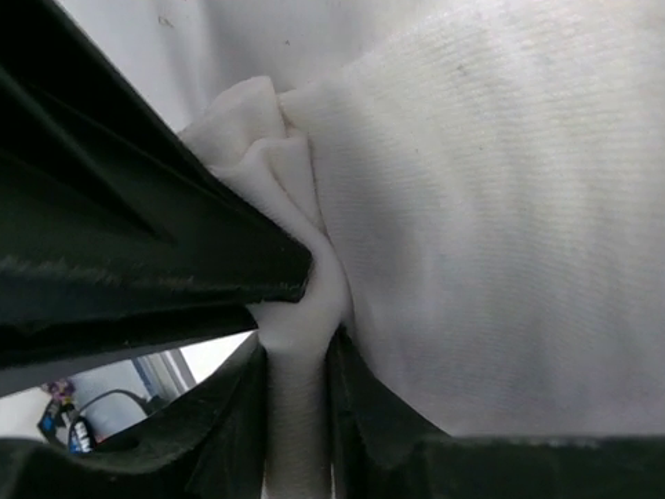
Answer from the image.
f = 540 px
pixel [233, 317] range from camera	118 millimetres
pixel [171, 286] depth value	94 millimetres
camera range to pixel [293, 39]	115 millimetres
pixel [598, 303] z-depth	92 millimetres
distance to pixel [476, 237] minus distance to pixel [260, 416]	-23 millimetres
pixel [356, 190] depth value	123 millimetres
